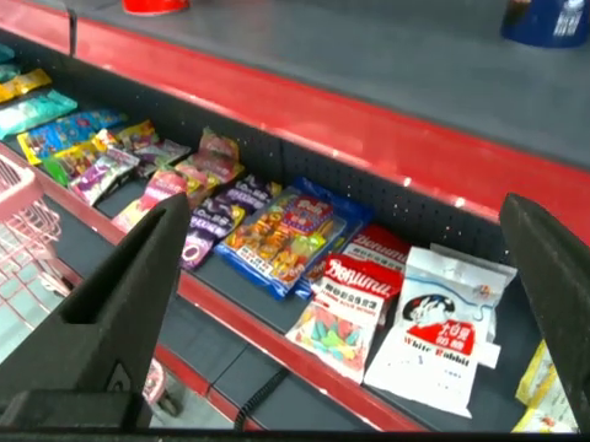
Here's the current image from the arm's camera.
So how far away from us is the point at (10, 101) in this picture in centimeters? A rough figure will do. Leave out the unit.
121
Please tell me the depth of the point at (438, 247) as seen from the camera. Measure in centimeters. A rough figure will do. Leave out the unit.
68
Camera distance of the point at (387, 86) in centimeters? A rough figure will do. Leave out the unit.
26
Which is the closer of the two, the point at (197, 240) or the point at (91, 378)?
point at (91, 378)
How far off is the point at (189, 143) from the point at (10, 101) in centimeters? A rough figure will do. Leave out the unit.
62
